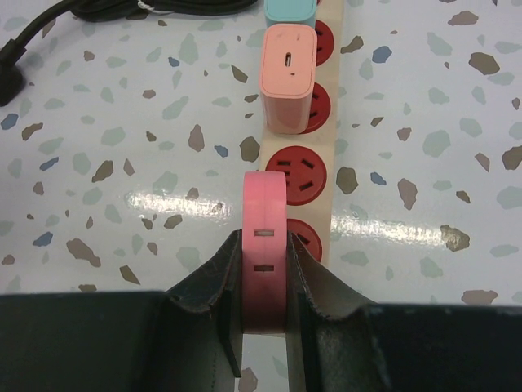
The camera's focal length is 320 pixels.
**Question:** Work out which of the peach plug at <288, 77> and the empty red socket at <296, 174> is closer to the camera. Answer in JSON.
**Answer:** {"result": "peach plug"}

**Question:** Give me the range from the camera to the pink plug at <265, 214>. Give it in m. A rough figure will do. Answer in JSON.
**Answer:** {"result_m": 0.12}

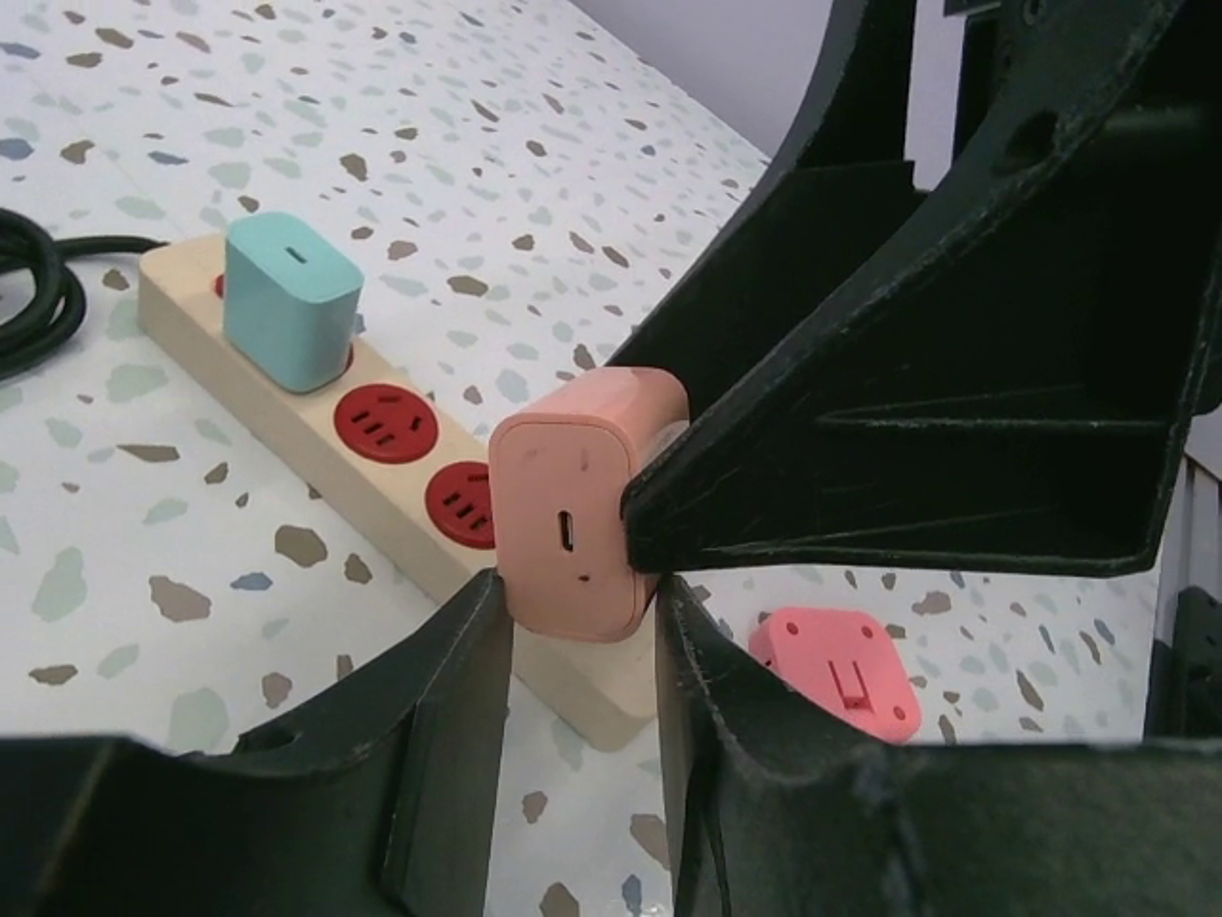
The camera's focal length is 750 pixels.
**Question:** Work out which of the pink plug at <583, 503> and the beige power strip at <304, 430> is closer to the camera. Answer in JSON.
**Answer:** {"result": "pink plug"}

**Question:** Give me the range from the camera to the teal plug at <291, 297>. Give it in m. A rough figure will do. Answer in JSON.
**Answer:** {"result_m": 0.23}

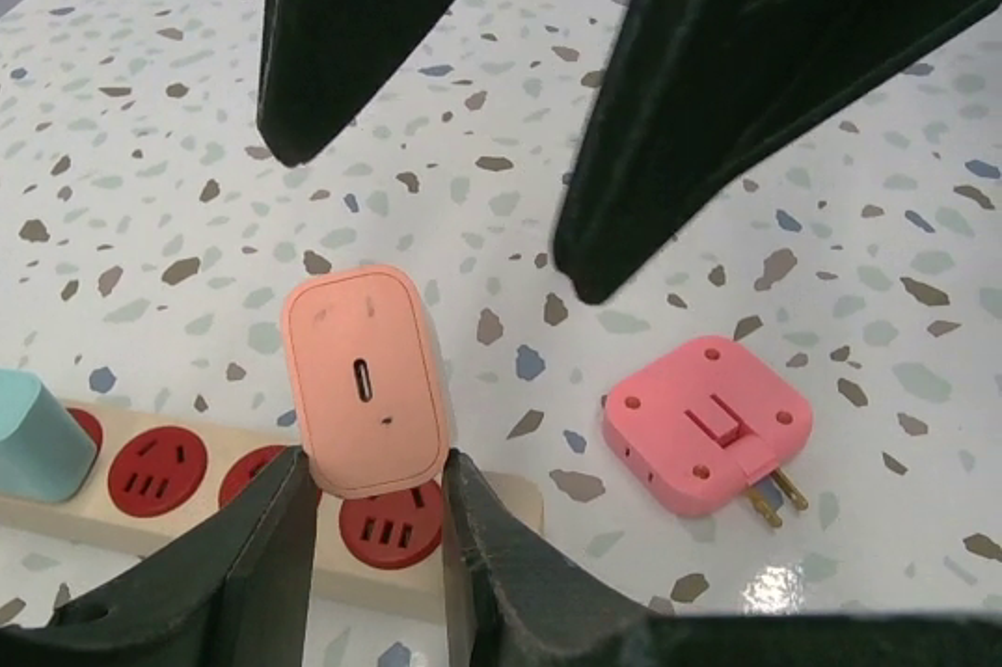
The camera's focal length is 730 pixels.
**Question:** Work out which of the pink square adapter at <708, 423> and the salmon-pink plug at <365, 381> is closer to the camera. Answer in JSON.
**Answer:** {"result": "salmon-pink plug"}

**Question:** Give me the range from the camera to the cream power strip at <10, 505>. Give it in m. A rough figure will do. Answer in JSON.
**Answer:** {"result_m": 0.27}

